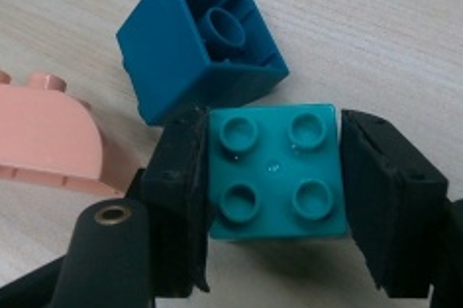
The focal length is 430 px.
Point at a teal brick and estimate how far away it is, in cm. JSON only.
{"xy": [275, 173], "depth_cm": 9.0}
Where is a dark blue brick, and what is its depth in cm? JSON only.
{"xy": [203, 42], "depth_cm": 10.2}
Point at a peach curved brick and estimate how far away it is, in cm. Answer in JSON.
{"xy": [8, 128], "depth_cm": 9.7}
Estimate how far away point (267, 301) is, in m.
0.11
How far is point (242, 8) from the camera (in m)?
0.13
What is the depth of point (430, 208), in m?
0.07
